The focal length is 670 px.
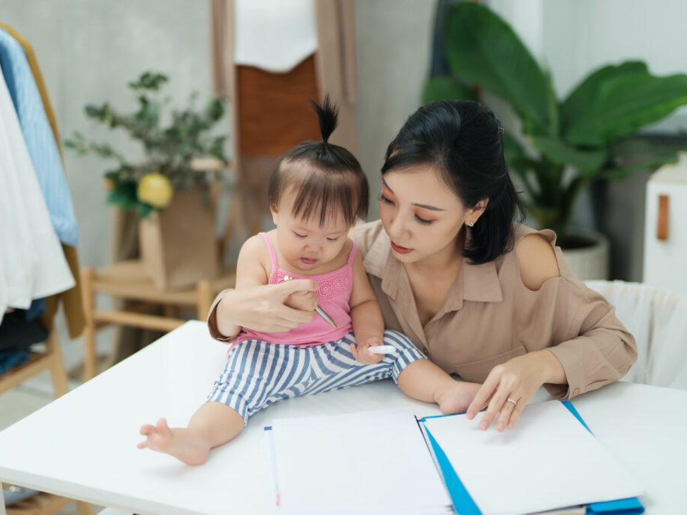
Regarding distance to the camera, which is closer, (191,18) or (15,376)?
(15,376)

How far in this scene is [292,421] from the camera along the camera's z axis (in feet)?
3.60

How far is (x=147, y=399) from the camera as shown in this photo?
3.90 ft

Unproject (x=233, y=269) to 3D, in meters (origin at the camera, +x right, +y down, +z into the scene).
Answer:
(-0.50, 0.06, 3.06)

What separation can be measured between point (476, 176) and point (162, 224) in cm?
180

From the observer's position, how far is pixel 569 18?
10.2ft

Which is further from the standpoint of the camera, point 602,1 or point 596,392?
point 602,1

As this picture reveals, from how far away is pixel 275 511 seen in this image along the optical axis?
89 cm

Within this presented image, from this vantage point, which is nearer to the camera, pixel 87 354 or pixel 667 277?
pixel 667 277

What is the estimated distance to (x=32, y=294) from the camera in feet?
6.01

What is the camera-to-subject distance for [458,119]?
115 centimetres

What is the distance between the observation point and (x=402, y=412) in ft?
3.72

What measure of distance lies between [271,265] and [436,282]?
344 millimetres

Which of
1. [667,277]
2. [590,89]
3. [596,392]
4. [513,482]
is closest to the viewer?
[513,482]

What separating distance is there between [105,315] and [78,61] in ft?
4.71

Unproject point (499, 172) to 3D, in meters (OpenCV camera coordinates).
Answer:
(0.28, -0.16, 1.22)

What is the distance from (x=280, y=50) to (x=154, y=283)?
1.10 m

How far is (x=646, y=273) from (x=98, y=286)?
7.16ft

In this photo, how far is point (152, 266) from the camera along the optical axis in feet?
9.14

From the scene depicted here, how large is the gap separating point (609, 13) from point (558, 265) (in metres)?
2.27

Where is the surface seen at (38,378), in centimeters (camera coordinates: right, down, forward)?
(-144, 57, 316)

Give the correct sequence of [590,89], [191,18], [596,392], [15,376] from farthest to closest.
1. [191,18]
2. [590,89]
3. [15,376]
4. [596,392]

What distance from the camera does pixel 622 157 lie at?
2.75 meters
